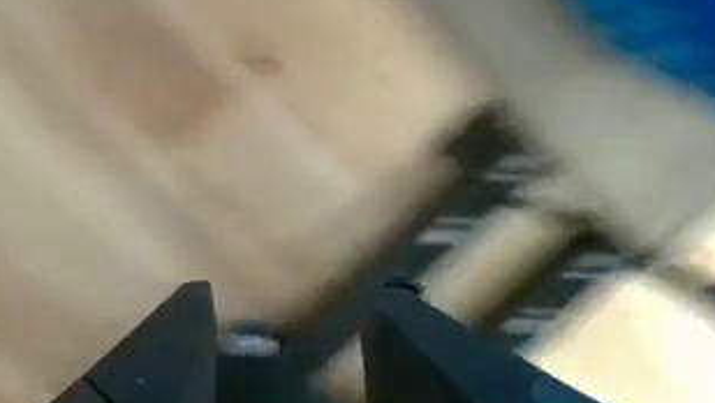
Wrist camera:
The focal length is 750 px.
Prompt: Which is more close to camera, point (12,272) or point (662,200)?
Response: point (12,272)

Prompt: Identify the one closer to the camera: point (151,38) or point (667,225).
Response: point (151,38)

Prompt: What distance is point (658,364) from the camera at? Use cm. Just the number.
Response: 37

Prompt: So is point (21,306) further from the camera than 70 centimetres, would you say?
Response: nope

